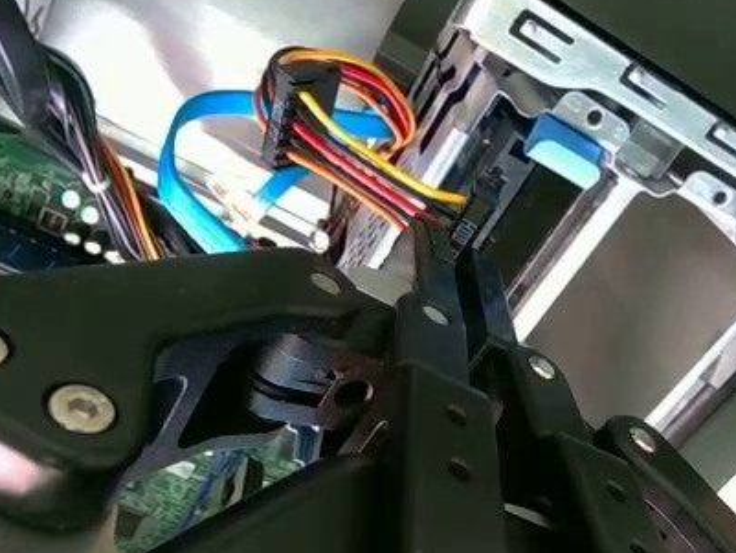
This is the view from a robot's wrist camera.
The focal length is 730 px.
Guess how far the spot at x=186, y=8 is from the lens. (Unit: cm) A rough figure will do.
That's 30 cm.
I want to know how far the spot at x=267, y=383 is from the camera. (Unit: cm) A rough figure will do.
About 11 cm.
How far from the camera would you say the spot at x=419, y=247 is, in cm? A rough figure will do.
It's 15 cm away.
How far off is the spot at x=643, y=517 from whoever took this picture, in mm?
The camera is 91 mm from the spot at x=643, y=517.
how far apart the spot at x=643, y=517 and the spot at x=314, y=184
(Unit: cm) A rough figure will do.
Just about 24 cm.
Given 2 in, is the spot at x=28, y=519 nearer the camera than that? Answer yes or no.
no
